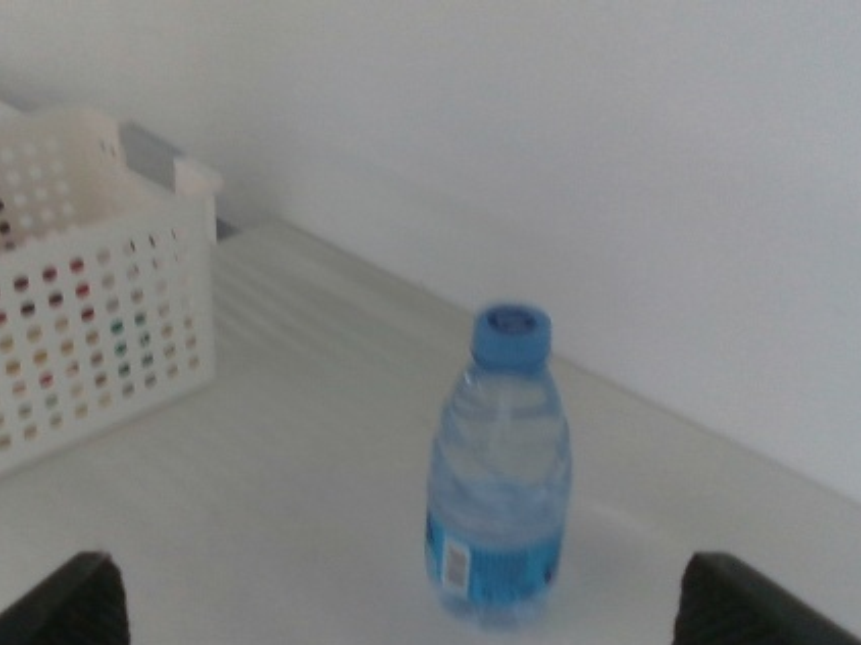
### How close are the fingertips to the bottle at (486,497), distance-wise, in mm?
about 275 mm

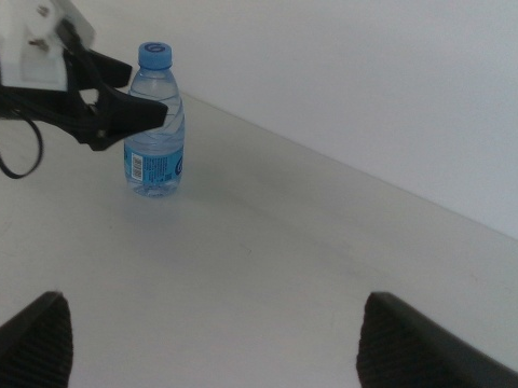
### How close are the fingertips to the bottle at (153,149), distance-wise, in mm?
about 386 mm

